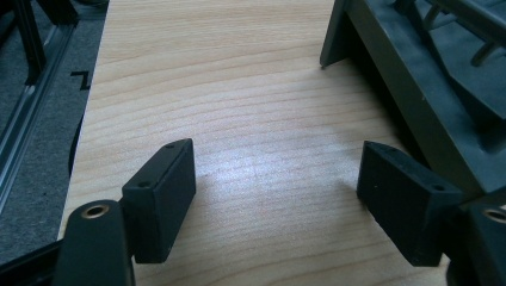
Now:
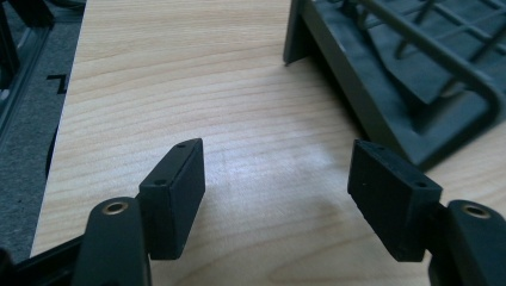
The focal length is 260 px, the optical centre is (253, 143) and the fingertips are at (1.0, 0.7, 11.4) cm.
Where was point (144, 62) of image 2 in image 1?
[169, 64]
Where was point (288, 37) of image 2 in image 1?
[328, 36]
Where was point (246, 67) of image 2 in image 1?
[278, 70]
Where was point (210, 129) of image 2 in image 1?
[240, 140]
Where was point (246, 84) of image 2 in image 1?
[279, 89]
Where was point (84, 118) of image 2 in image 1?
[105, 125]
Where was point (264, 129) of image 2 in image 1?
[299, 141]
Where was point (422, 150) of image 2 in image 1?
[494, 173]
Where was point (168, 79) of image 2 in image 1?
[194, 83]
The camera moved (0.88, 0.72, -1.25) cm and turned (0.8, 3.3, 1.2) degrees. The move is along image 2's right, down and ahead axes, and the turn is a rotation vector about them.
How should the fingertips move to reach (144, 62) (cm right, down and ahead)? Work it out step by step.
Match in image 1: (169, 64)
Lens distortion: small
Corrected for the turn = (169, 64) rotated by (-0.8, -3.3, -1.2) degrees = (151, 68)
Shift in x = 151 - 144 = 7 px, too small to triangulate
Depth by eye ≈ 15.1 cm
Right of the camera = (x - centre x) × depth / focal length = (144 - 253) × 15.1 / 260 = -6.3 cm
Down from the camera = (y - centre y) × depth / focal length = (62 - 143) × 15.1 / 260 = -4.7 cm
Offset = (right, down, depth) - fingertips = (-6.3, -4.7, 15.1) - (1.0, 0.7, 11.4) = (-7.3, -5.4, 3.7) cm
Between the fingers? no
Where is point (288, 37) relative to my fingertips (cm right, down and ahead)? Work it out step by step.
Match in image 1: (328, 36)
Lens distortion: small
Corrected for the turn = (328, 36) rotated by (-0.8, -3.3, -1.2) degrees = (309, 40)
Shift in x = 309 - 288 = 21 px
Pixels from centre = 309 - 253 = 56 px
Depth = (focal length × move right - pixels from centre × move ahead) / shift = (260 × 0.88 - 56 × (-1.25)) / 21 = (228.8 - (-70)) / 21 = 298.8 / 21 = 14.2 cm
Right of the camera = (x - centre x) × depth / focal length = (288 - 253) × 14.2 / 260 = 1.9 cm
Down from the camera = (y - centre y) × depth / focal length = (37 - 143) × 14.2 / 260 = -5.8 cm
Offset = (right, down, depth) - fingertips = (1.9, -5.8, 14.2) - (1.0, 0.7, 11.4) = (0.9, -6.5, 2.8) cm
Between the fingers? no
